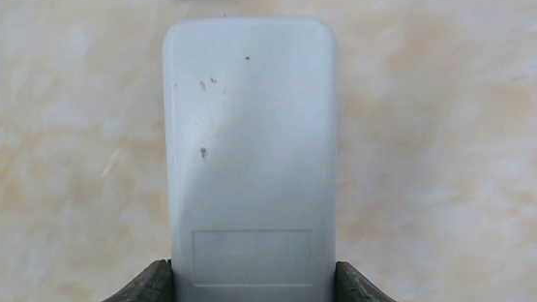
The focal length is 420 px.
Depth reading at the rectangular cover panel?
(A) 21.6 cm (B) 13.0 cm
B
How big is the rectangular cover panel along its longest side?
(A) 6.9 cm (B) 3.6 cm
B
I need the width of the rectangular cover panel.
1.7 cm
